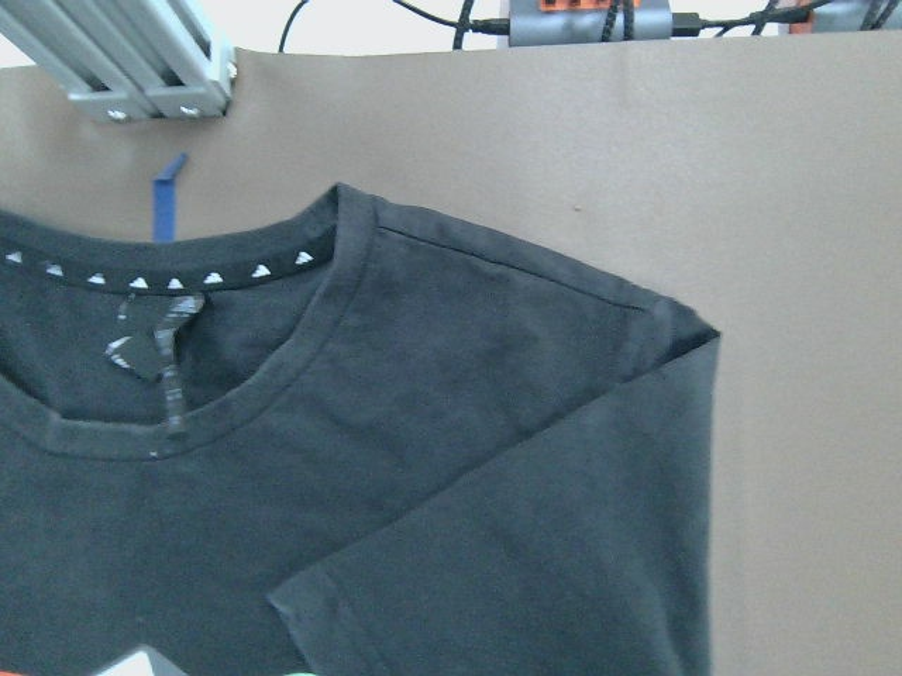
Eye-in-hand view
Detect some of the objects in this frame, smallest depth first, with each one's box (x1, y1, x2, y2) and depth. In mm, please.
1. dark gray shirt: [0, 184, 717, 676], 274 mm
2. blue strip: [154, 152, 187, 242], 295 mm

